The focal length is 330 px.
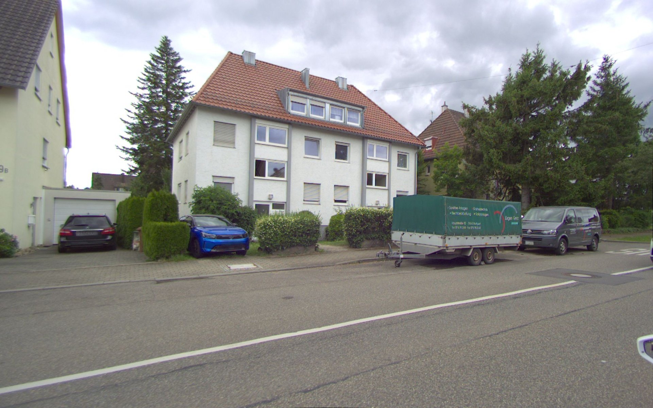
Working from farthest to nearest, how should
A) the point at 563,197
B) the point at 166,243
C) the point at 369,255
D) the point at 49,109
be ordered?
the point at 563,197 > the point at 49,109 > the point at 369,255 > the point at 166,243

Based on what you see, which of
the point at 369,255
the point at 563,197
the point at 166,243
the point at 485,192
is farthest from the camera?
the point at 485,192

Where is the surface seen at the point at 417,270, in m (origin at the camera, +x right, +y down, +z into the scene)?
(2.49, 1.73, 9.39)

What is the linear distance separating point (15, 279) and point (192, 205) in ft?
30.3

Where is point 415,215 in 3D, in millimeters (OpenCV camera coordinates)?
(2667, 279, 10369)

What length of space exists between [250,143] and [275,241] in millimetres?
8852

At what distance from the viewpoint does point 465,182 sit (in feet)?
89.5

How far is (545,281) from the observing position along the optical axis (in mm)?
7711

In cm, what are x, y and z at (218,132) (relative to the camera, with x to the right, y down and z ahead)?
(-592, -383, 1795)

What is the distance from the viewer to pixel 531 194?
24088mm

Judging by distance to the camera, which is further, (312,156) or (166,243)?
(312,156)

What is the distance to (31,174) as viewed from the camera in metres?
14.3

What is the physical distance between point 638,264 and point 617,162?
2446 cm

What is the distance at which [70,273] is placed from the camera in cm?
807

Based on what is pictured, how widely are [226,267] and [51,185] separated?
1548cm

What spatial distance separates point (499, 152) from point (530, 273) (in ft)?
56.4

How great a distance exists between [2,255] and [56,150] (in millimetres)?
10763

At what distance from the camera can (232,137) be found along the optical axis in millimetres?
18318

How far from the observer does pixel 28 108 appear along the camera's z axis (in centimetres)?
1348

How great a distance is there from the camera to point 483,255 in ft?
35.9

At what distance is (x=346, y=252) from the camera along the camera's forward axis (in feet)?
39.9

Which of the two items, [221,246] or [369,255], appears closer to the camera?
[221,246]
